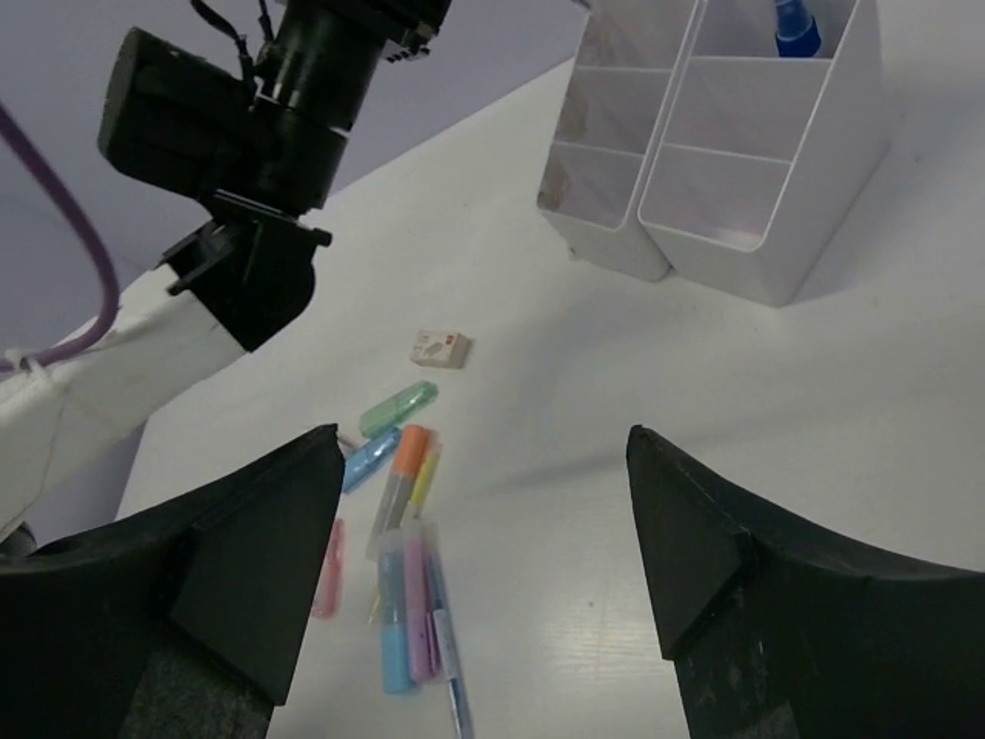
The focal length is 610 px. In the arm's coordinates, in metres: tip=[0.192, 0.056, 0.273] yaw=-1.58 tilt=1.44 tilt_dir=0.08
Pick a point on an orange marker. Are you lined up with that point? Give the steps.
Orange marker: at (399, 468)
Where the gripper would land if lowered vertically: (770, 600)
Offset right in the image ≈ -0.271 m
Offset up in the image ≈ 0.130 m
Image right, in the arm's axes = (cos(yaw), sin(yaw)) = (cos(-1.58), sin(-1.58)) = (-0.009, -1.000)
Image up, in the arm's axes = (-sin(yaw), cos(yaw)) = (1.000, -0.009)
Move = offset right × image right + offset up × image up = -0.271 × (-0.009, -1.000) + 0.130 × (1.000, -0.009) = (0.132, 0.270) m
Goal = tip + move = (0.192, 0.056) + (0.132, 0.270) = (0.324, 0.326) m
Distance to move = √(0.132² + 0.270²) = 0.301 m
Lined up (within 0.02 m)? 0.301 ≥ 0.02, so no
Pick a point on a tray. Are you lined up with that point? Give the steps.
Tray: at (770, 247)
Where the gripper would land if lowered vertically: (770, 600)
Offset right in the image ≈ 0.055 m
Offset up in the image ≈ 0.176 m
Image right, in the arm's axes = (cos(yaw), sin(yaw)) = (cos(-1.58), sin(-1.58)) = (-0.009, -1.000)
Image up, in the arm's axes = (-sin(yaw), cos(yaw)) = (1.000, -0.009)
Move = offset right × image right + offset up × image up = 0.055 × (-0.009, -1.000) + 0.176 × (1.000, -0.009) = (0.176, -0.057) m
Goal = tip + move = (0.192, 0.056) + (0.176, -0.057) = (0.368, -0.001) m
Distance to move = √(0.176² + (-0.057)²) = 0.185 m
Lined up (within 0.02 m)? 0.185 ≥ 0.02, so no
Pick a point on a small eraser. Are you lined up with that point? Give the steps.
Small eraser: at (440, 348)
Where the gripper would land if lowered vertically: (770, 600)
Offset right in the image ≈ -0.231 m
Offset up in the image ≈ 0.235 m
Image right, in the arm's axes = (cos(yaw), sin(yaw)) = (cos(-1.58), sin(-1.58)) = (-0.009, -1.000)
Image up, in the arm's axes = (-sin(yaw), cos(yaw)) = (1.000, -0.009)
Move = offset right × image right + offset up × image up = -0.231 × (-0.009, -1.000) + 0.235 × (1.000, -0.009) = (0.237, 0.229) m
Goal = tip + move = (0.192, 0.056) + (0.237, 0.229) = (0.429, 0.285) m
Distance to move = √(0.237² + 0.229²) = 0.330 m
Lined up (within 0.02 m)? 0.330 ≥ 0.02, so no
